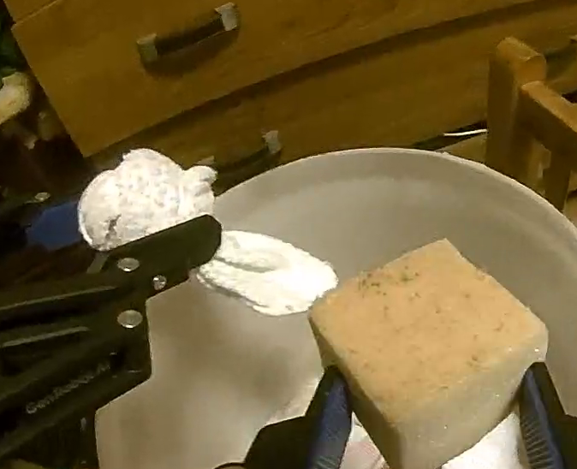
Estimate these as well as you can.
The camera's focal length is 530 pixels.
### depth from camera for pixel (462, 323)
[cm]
10.1 centimetres.

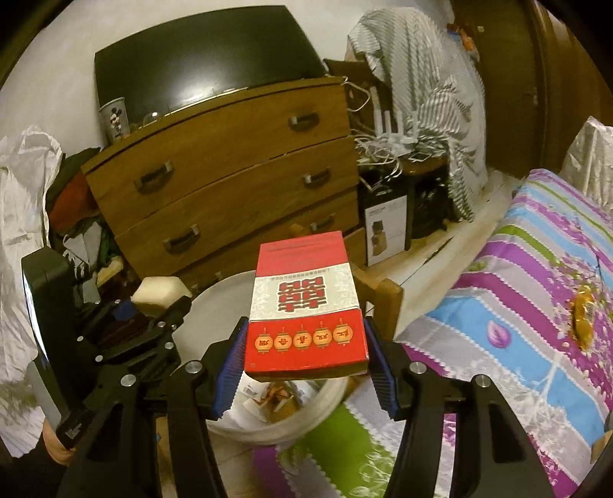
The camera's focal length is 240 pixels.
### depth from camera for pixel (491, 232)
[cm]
104.5 centimetres.

